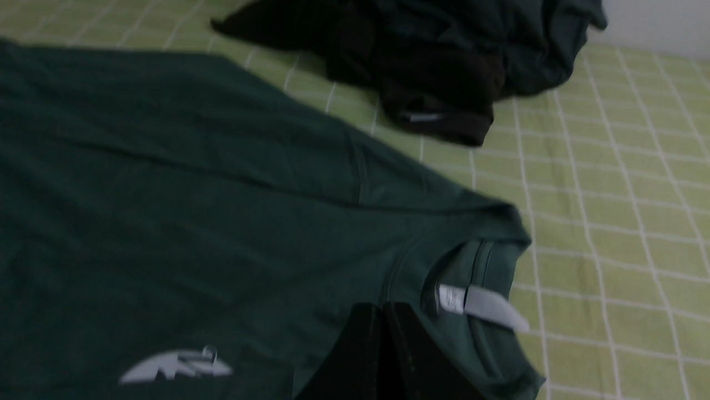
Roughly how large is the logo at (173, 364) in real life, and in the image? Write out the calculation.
True size ≈ 5.5 cm
Opposite edges: (131, 368), (221, 360)
Size in the image = √((221 − 131)² + (368 − 360)²) = 90 px
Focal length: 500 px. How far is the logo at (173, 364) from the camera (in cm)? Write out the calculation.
Depth = focal length × true size ÷ size in the image = 500 × 5.5 ÷ 90 = 30.6 cm
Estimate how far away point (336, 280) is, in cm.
37.9
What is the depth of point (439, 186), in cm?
45.2
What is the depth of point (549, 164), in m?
0.502
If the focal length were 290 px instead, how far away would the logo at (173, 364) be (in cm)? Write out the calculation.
Depth = focal length × true size ÷ size in the image = 290 × 5.5 ÷ 90 = 17.7 cm
